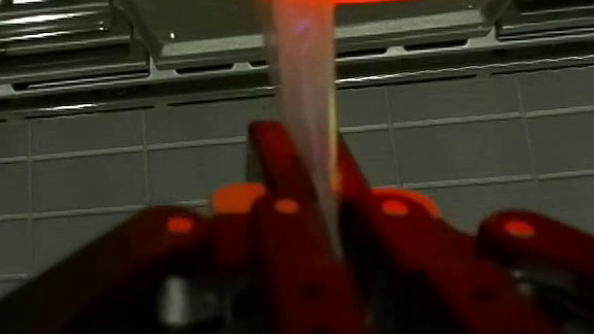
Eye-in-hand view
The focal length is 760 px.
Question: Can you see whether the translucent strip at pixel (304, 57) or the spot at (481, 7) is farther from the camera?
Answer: Comparing how far the translucent strip at pixel (304, 57) and the spot at (481, 7) are from the camera, the farther is the spot at (481, 7).

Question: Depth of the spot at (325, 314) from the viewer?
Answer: The estimated depth of the spot at (325, 314) from the camera is 0.097 m.

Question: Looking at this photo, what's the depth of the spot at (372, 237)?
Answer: The photo places the spot at (372, 237) at a depth of 0.128 m.

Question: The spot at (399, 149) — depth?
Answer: The distance between the lens and the spot at (399, 149) is 0.606 m.

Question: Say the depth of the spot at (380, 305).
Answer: Along the camera's viewing axis, the spot at (380, 305) is 0.127 m out.

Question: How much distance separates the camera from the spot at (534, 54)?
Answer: The spot at (534, 54) sits 0.580 m from the camera.

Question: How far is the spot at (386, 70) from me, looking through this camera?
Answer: The distance between the lens and the spot at (386, 70) is 0.584 m.

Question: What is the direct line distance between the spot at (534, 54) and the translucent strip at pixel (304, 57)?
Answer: In the real scene, the spot at (534, 54) and the translucent strip at pixel (304, 57) are separated by 0.464 m, point to point.

